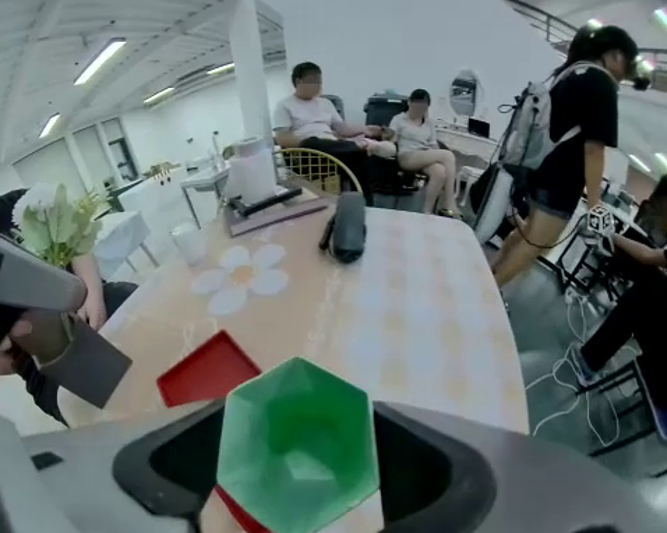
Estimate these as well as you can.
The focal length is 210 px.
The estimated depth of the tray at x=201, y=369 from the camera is 19 centimeters.
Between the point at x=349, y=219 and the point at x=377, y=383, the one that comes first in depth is the point at x=377, y=383.
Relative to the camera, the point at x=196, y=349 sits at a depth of 20 centimeters.
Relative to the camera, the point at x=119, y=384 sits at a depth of 16 centimeters.
